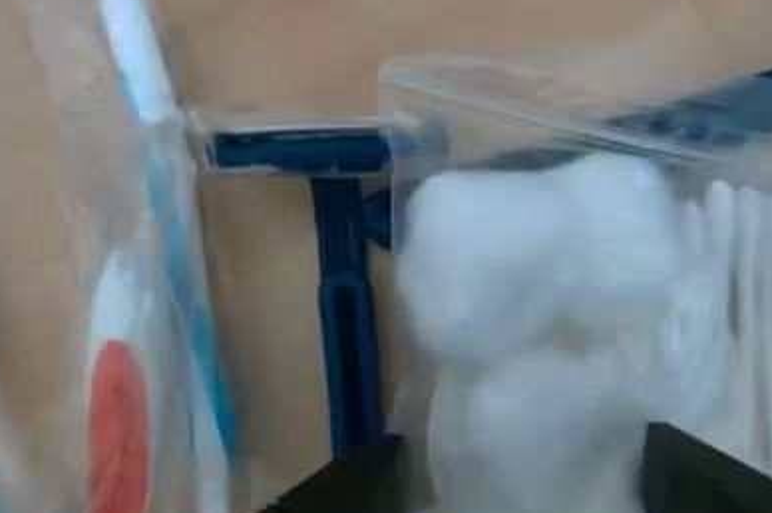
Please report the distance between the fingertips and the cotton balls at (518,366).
1.5 cm.
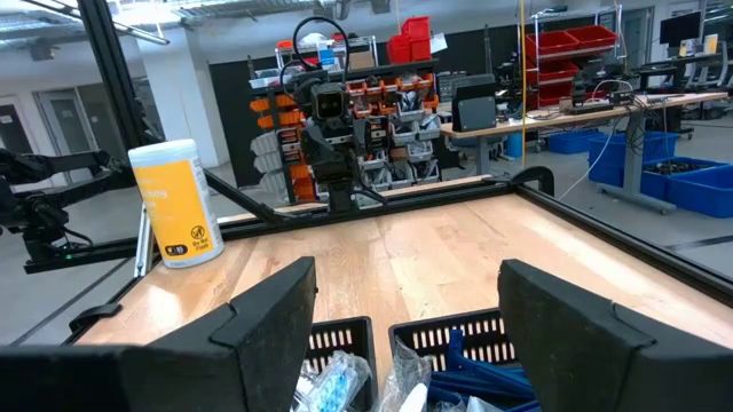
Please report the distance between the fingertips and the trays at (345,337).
23.2 cm.
